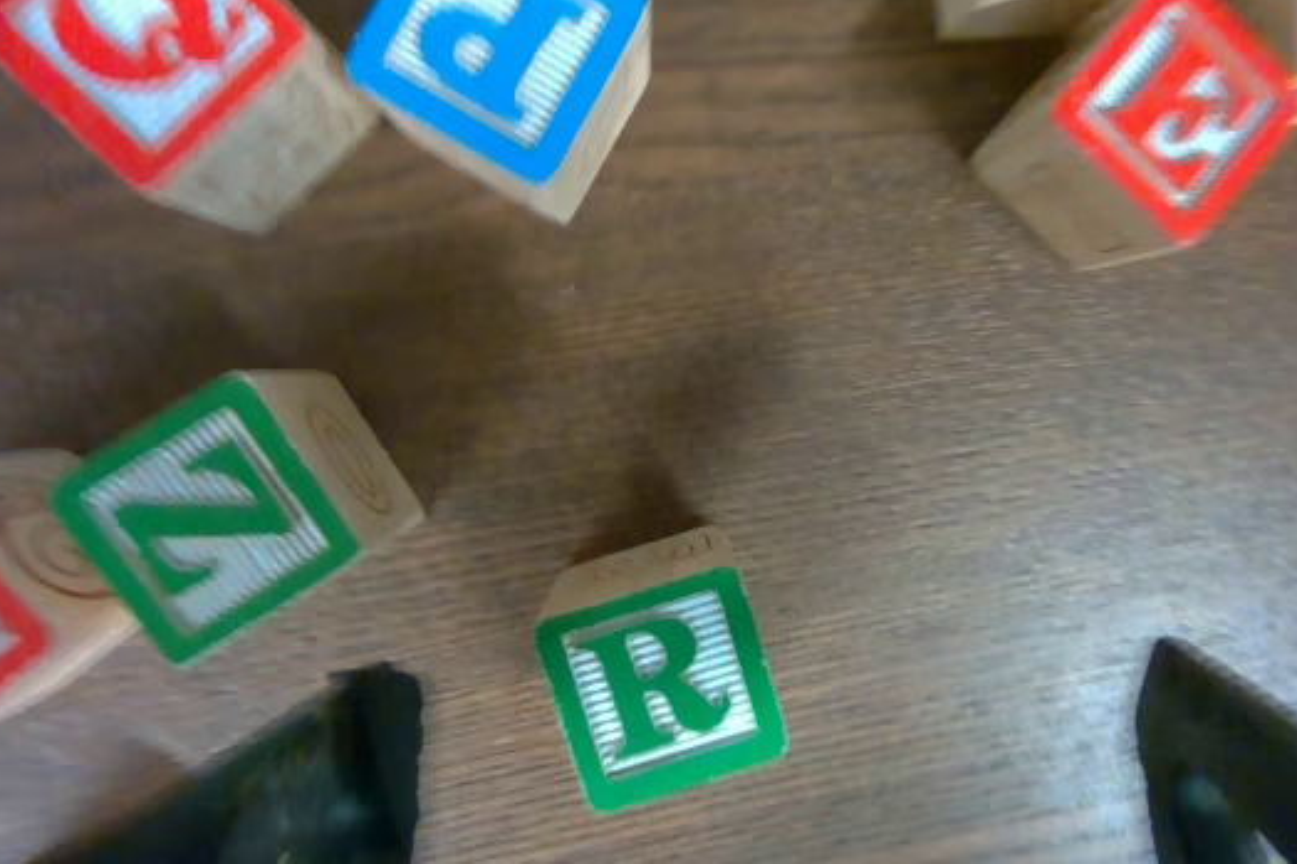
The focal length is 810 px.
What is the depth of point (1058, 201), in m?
0.135
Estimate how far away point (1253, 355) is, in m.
0.155
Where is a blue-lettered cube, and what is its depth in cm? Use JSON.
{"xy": [496, 55], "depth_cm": 10.7}
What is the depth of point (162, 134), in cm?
10.4
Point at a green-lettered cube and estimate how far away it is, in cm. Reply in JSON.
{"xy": [238, 501], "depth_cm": 10.7}
